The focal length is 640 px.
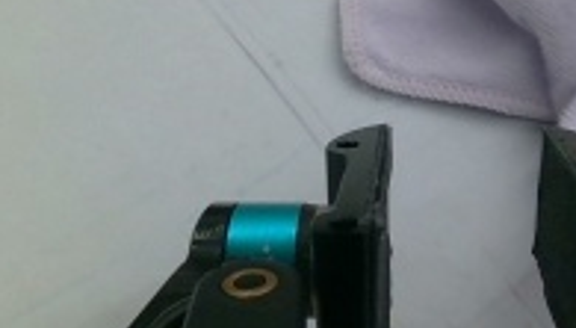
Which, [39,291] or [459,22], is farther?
[459,22]

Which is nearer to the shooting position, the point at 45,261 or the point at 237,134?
the point at 45,261

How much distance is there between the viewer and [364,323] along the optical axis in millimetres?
78

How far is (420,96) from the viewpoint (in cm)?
18.3

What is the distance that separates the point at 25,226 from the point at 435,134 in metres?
0.104

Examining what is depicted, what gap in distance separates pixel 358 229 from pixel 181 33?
12.9 cm

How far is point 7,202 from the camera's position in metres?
0.157

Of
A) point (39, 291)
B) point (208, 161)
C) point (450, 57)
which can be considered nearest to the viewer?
point (39, 291)

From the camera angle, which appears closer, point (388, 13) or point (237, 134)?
point (237, 134)

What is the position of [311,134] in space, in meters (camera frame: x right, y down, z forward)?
(0.007, -0.008, 0.174)

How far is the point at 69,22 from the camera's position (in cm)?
18.8

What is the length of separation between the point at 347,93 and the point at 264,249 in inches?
4.17

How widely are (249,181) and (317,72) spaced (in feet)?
0.135

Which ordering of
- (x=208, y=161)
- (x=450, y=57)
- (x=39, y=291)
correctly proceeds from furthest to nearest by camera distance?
1. (x=450, y=57)
2. (x=208, y=161)
3. (x=39, y=291)

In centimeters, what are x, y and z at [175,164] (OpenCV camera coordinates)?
(-2.7, 0.0, 16.6)

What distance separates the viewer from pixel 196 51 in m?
0.186

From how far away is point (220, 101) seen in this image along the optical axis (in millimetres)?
177

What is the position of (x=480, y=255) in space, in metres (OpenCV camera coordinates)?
(0.049, 0.023, 0.157)

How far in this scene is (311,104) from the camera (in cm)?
17.9

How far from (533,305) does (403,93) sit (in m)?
0.070

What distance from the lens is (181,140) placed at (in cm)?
17.0

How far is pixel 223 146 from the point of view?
170 millimetres
